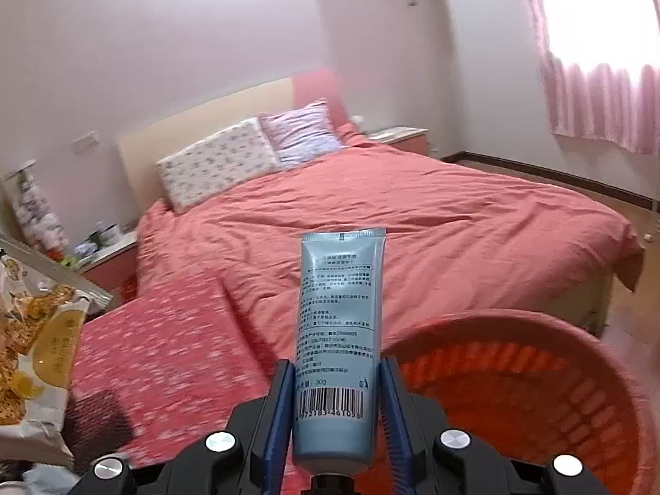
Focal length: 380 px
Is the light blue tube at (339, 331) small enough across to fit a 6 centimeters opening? yes
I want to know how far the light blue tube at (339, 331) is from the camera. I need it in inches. Somewhere near 4.5 inches.
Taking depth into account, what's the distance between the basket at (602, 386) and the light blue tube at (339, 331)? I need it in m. It's about 0.266 meters.
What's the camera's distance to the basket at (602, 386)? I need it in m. The camera is 0.248 meters from the basket at (602, 386).
